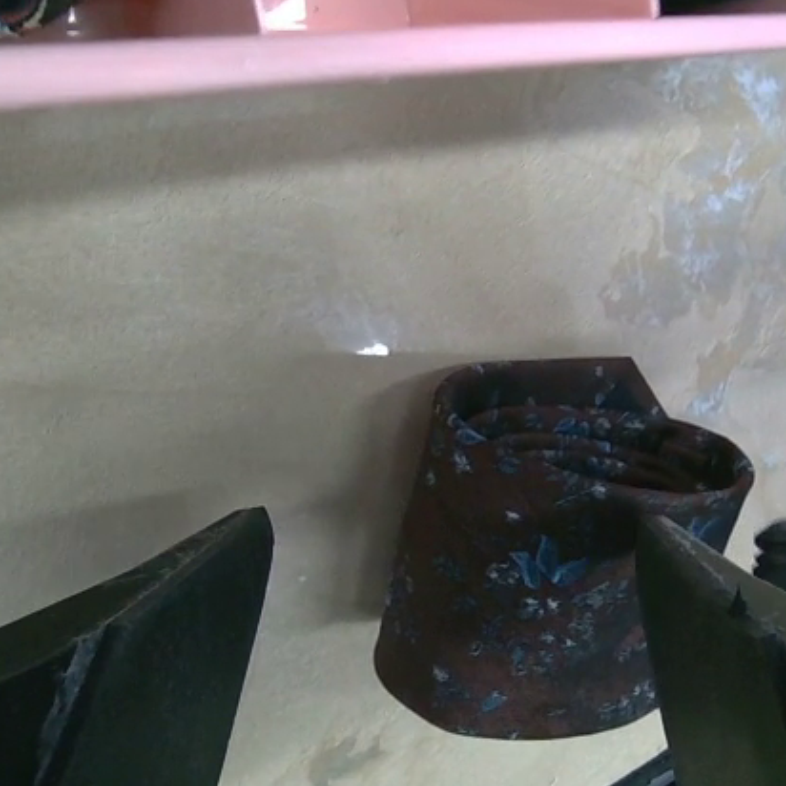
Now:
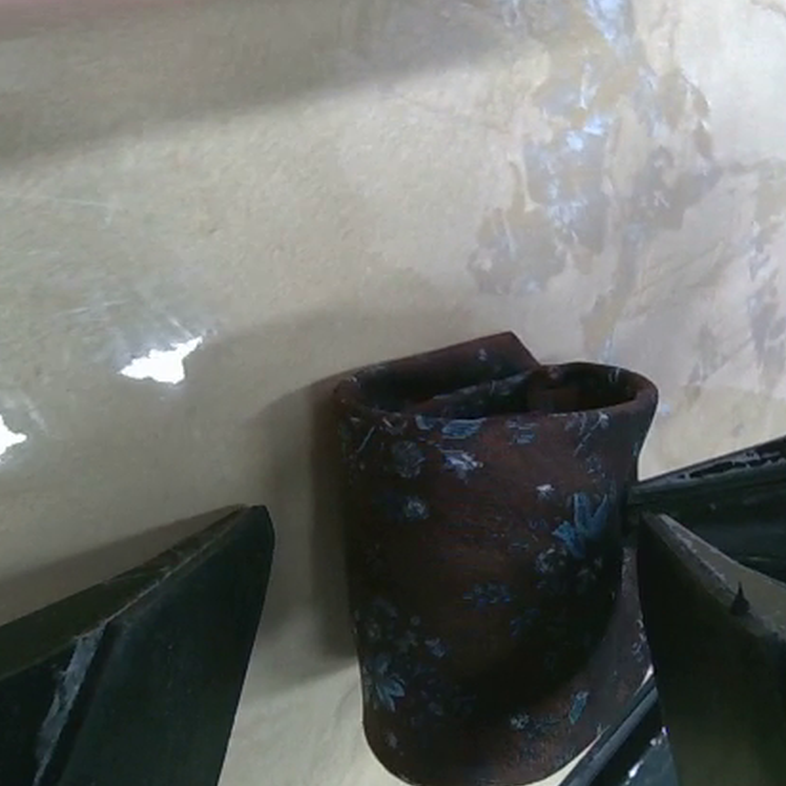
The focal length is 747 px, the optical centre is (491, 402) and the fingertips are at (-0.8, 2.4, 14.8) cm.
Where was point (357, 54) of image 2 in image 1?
[533, 113]
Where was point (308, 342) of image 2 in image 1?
[455, 331]
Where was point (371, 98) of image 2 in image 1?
[538, 148]
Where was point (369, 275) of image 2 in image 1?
[512, 287]
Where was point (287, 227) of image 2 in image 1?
[454, 239]
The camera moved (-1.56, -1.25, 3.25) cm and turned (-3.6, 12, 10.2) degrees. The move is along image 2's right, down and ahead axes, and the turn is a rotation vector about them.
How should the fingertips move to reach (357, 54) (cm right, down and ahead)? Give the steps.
In image 1: (533, 113)
Lens distortion: small
With the camera's turn undone = (533, 113) rotated by (3.6, -12, -10.2) degrees = (316, 63)
Parallax in x = 316 - 357 = -41 px
Pixels from centre = 316 - 491 = -175 px
Depth = (focal length * move right - pixels from centre * move ahead) / parallax = (747 * (-1.56) - (-175) * 3.25) / (-41) = (-1165.32 - (-568.75)) / (-41) = -596.57 / (-41) = 14.6 cm
Right of the camera = (x - centre x) * depth / focal length = (357 - 491) * 14.6 / 747 = -2.6 cm
Down from the camera = (y - centre y) * depth / focal length = (54 - 402) * 14.6 / 747 = -6.8 cm
From the fingertips = (right, down, depth) - fingertips = (-2.6, -6.8, 14.6) - (-0.8, 2.4, 14.8) = (-1.8, -9.2, -0.2) cm
If I closed now, would that point be between the fingertips? no
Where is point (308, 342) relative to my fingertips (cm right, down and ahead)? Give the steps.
In image 1: (455, 331)
Lens distortion: small
With the camera's turn undone = (455, 331) rotated by (3.6, -12, -10.2) degrees = (277, 302)
Parallax in y = 302 - 342 = -40 px
Pixels from centre = 302 - 402 = -100 px
Depth = (focal length * move down - pixels from centre * move ahead) / parallax = (747 * (-1.25) - (-100) * 3.25) / (-40) = (-933.75 - (-325)) / (-40) = -608.75 / (-40) = 15.2 cm
Right of the camera = (x - centre x) * depth / focal length = (308 - 491) * 15.2 / 747 = -3.7 cm
Down from the camera = (y - centre y) * depth / focal length = (342 - 402) * 15.2 / 747 = -1.2 cm
From the fingertips = (right, down, depth) - fingertips = (-3.7, -1.2, 15.2) - (-0.8, 2.4, 14.8) = (-2.9, -3.6, 0.4) cm
If I closed now, would that point be between the fingertips? no
